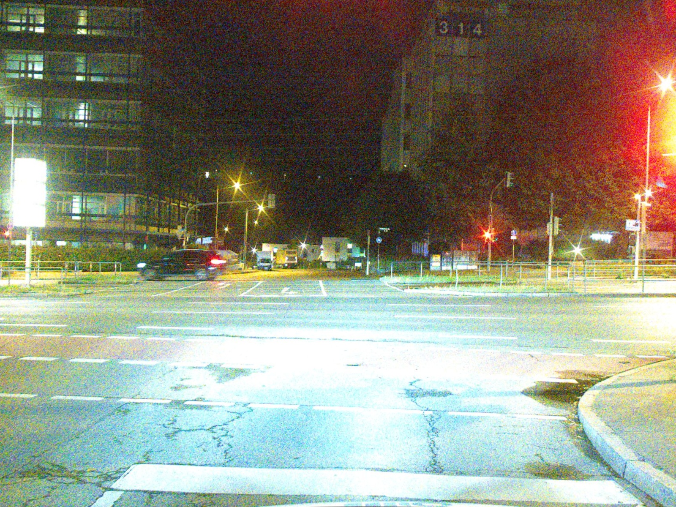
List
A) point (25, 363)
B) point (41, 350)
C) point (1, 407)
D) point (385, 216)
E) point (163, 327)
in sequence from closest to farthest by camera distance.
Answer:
point (1, 407)
point (25, 363)
point (41, 350)
point (163, 327)
point (385, 216)

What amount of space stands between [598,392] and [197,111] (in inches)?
3020

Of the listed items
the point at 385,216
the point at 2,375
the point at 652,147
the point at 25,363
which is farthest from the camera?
the point at 385,216

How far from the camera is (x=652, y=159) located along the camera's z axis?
161ft

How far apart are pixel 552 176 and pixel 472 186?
21.2 ft

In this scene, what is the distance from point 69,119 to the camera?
59.8m

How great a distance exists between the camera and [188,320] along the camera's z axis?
607 inches

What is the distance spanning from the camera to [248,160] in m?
31.5

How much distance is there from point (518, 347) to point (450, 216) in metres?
43.3

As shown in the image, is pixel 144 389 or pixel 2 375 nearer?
pixel 144 389

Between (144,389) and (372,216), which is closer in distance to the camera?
(144,389)

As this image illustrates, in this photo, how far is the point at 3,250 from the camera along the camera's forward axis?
5447cm

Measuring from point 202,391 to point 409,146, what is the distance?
238ft

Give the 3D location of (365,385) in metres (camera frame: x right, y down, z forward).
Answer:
(0.33, 1.51, 8.25)

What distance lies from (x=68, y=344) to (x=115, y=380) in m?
3.33

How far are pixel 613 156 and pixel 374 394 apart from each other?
1842 inches

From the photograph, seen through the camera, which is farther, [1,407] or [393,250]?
[393,250]

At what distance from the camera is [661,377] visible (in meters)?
8.82

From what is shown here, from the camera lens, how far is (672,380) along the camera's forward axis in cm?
861

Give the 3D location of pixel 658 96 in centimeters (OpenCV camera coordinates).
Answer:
(2360, -1101, 4942)

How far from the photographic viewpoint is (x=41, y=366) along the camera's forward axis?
9.12m

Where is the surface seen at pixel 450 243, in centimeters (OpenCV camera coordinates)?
(1043, -86, 6308)

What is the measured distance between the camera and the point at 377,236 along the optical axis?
5935 cm
